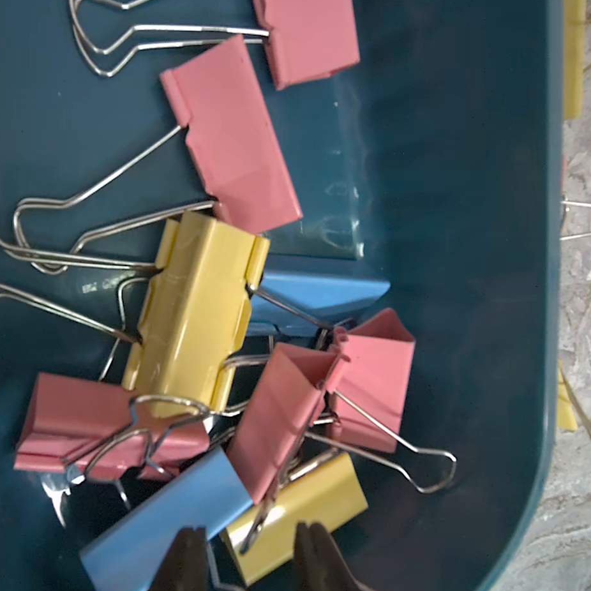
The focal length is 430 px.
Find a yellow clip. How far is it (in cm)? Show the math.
Position in the image: (212, 260)
Opposite edges: (173, 395), (221, 222)
Size in pixels = √((221 − 173)² + (395 − 222)²) = 180 px
Actual size ≈ 4.3 cm
Depth = focal length × actual size ÷ size in pixels = 430 × 4.3 ÷ 180 = 10.3 cm
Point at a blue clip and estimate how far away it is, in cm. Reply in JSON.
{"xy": [203, 499], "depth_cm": 13.2}
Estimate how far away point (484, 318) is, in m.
0.133
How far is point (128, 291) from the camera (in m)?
0.129
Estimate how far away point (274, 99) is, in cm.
13.7
